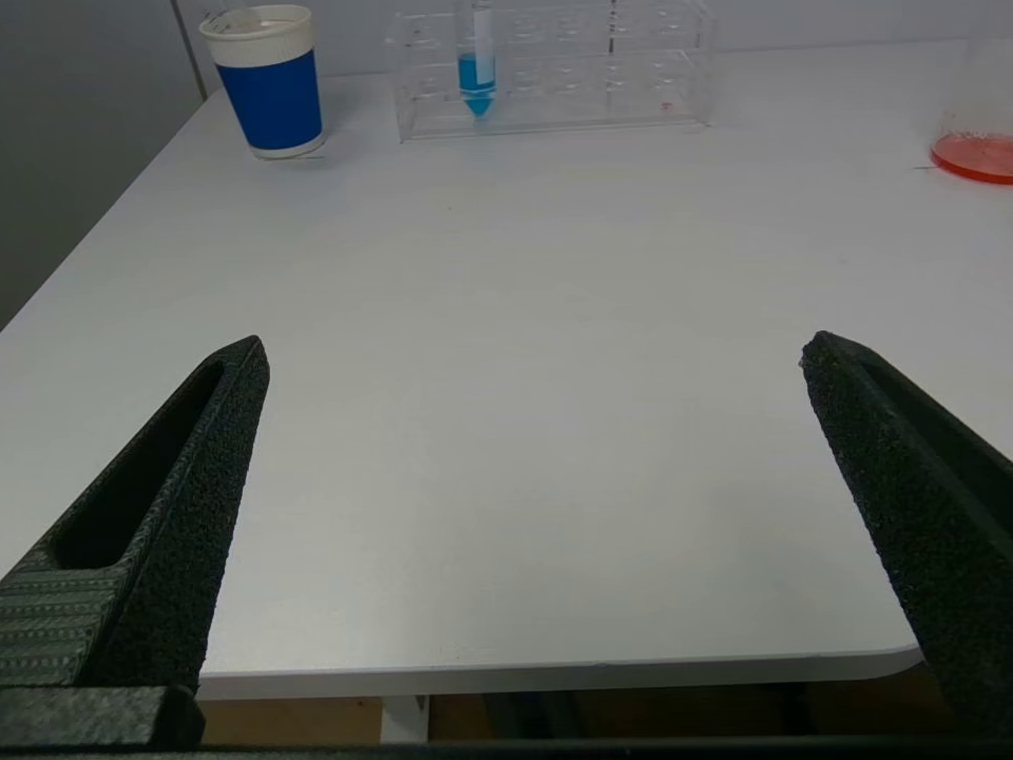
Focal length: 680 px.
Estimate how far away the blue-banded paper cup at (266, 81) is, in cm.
48.6
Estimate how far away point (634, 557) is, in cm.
23.7
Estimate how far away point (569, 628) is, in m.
0.22
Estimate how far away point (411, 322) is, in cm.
34.9
